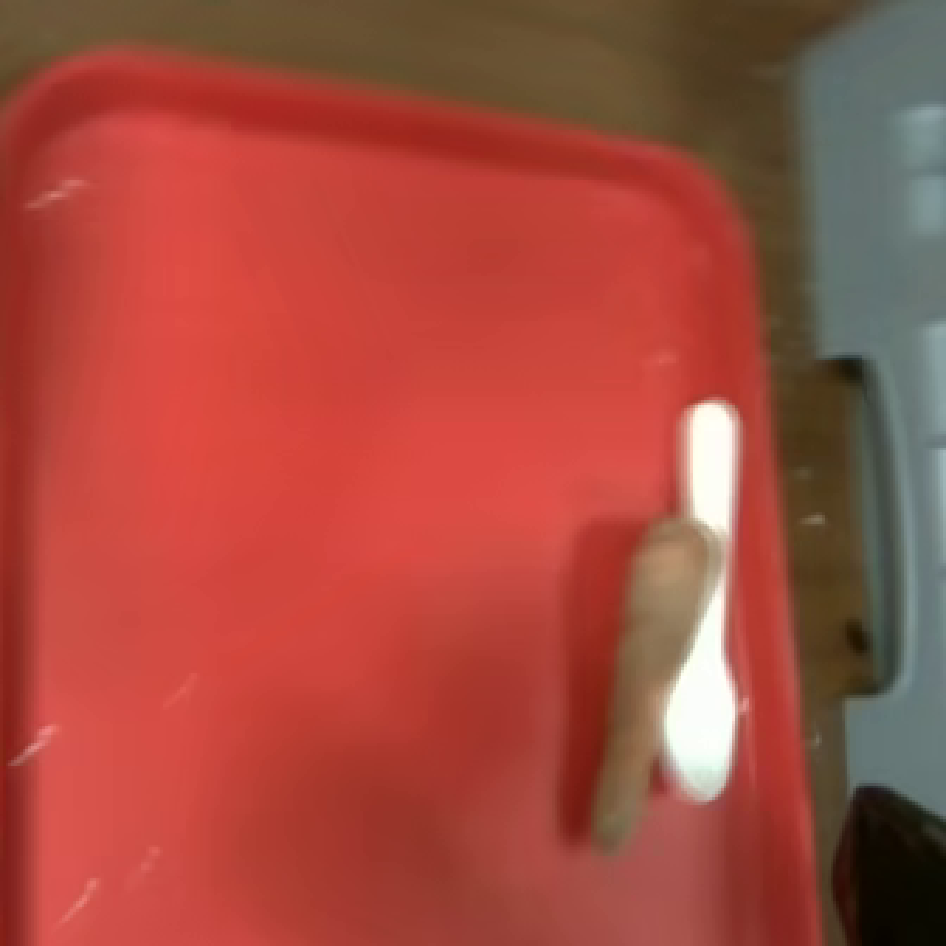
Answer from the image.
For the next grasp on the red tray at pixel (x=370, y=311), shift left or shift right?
left
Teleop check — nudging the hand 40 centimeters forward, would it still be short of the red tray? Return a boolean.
False
